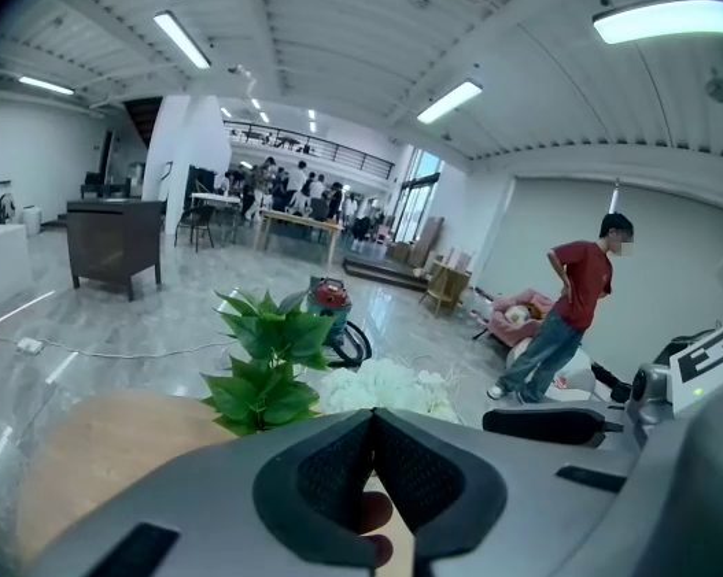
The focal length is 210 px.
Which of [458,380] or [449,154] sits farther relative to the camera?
[449,154]

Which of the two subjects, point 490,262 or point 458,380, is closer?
point 458,380

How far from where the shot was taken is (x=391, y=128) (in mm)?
3196

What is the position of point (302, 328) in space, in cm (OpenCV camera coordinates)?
(-8.7, 5.8, 29.8)

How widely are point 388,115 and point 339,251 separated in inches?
108.17

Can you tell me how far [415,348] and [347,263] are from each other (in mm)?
2293

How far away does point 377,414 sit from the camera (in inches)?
3.63

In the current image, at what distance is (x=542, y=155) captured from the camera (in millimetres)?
2131

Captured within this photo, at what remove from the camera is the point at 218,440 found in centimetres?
31.0

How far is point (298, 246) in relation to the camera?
3.692 metres

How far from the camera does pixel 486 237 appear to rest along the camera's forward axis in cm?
312.4

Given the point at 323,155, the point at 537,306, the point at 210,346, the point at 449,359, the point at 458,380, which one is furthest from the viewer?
the point at 323,155

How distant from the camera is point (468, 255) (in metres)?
2.555

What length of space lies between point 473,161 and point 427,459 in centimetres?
487.8

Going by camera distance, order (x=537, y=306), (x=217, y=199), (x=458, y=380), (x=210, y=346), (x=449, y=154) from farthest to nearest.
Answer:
1. (x=449, y=154)
2. (x=217, y=199)
3. (x=537, y=306)
4. (x=458, y=380)
5. (x=210, y=346)

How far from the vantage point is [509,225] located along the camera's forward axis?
9.422ft

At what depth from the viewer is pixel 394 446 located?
7.7 cm

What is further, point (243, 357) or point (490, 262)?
point (490, 262)

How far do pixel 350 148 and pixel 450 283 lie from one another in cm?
451.8

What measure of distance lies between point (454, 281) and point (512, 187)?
2.020 meters

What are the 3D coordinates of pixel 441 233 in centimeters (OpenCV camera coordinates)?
(171.8, -121.8, 430.3)

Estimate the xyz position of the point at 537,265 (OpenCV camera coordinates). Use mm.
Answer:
(2424, -370, 2351)

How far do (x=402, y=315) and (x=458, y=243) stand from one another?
2260mm
